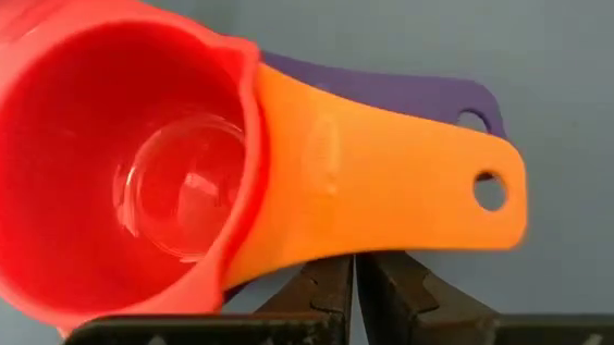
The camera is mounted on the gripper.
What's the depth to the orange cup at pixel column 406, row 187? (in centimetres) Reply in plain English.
The orange cup at pixel column 406, row 187 lies at roughly 7.8 centimetres from the camera.
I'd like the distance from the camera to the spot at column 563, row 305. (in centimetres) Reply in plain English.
Seen from the camera, the spot at column 563, row 305 lies at a depth of 11.5 centimetres.
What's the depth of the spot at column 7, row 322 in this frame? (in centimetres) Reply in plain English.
The spot at column 7, row 322 appears at a camera distance of 14.0 centimetres.
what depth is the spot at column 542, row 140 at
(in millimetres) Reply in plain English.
The range from the camera to the spot at column 542, row 140 is 125 millimetres.
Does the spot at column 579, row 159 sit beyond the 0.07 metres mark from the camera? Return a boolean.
True
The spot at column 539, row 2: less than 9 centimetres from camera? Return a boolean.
False
